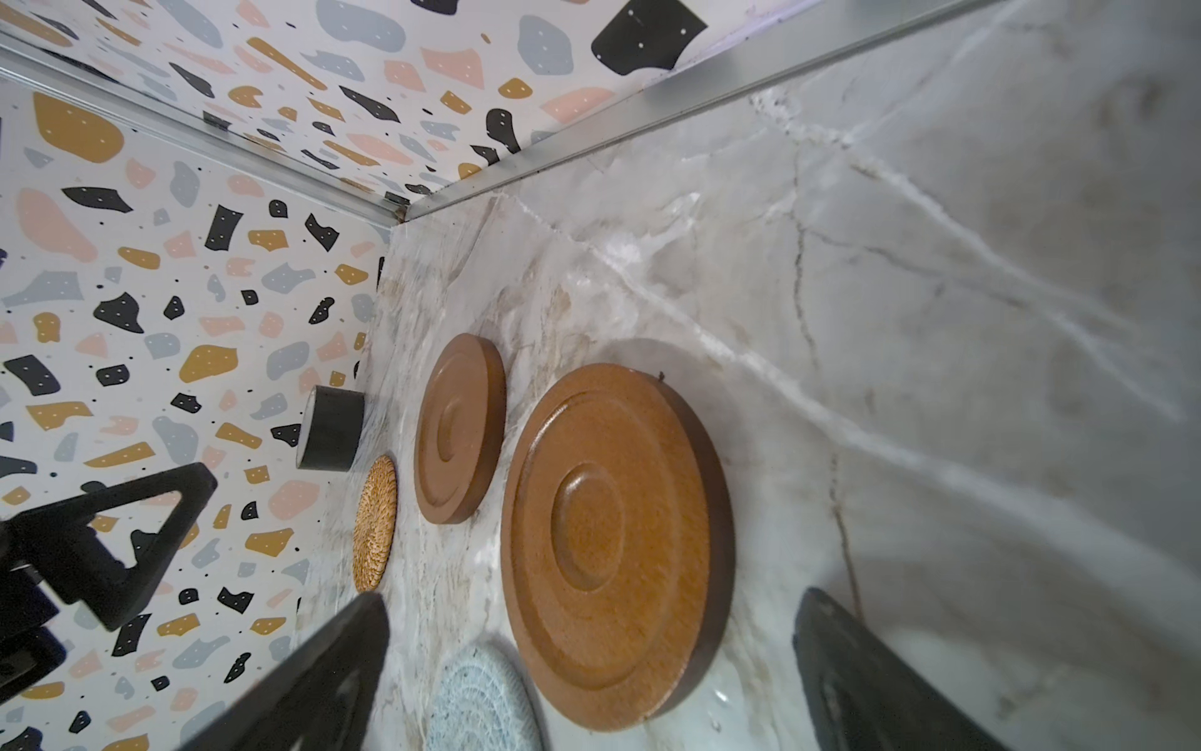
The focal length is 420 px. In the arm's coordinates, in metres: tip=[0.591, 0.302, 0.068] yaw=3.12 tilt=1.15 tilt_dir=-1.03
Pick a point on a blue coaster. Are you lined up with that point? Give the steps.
Blue coaster: at (481, 718)
Where the gripper would land if lowered vertically: (675, 605)
Error right in the image ≈ -0.117 m
Error up in the image ≈ -0.047 m
Image right, in the arm's axes = (cos(yaw), sin(yaw)) = (cos(3.12), sin(3.12)) = (-1.000, 0.022)
Image up, in the arm's axes = (-sin(yaw), cos(yaw)) = (-0.022, -1.000)
Move = error right * image right + error up * image up = -0.117 * (-1.000, 0.022) + (-0.047) * (-0.022, -1.000) = (0.118, 0.044) m
Target = tip + move = (0.591, 0.302) + (0.118, 0.044) = (0.709, 0.346) m
Length of the move = sqrt(0.118^2 + 0.044^2) = 0.126 m
Lined up (within 0.02 m)? 0.126 >= 0.02, so no
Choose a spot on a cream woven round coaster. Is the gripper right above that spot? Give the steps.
Cream woven round coaster: at (377, 502)
Where the gripper would land if lowered vertically: (675, 605)
Error right in the image ≈ -0.323 m
Error up in the image ≈ 0.059 m
Image right, in the arm's axes = (cos(yaw), sin(yaw)) = (cos(3.12), sin(3.12)) = (-1.000, 0.022)
Image up, in the arm's axes = (-sin(yaw), cos(yaw)) = (-0.022, -1.000)
Move = error right * image right + error up * image up = -0.323 * (-1.000, 0.022) + 0.059 * (-0.022, -1.000) = (0.322, -0.066) m
Target = tip + move = (0.591, 0.302) + (0.322, -0.066) = (0.913, 0.236) m
Length of the move = sqrt(0.322^2 + (-0.066)^2) = 0.329 m
Lined up (within 0.02 m)? 0.329 >= 0.02, so no
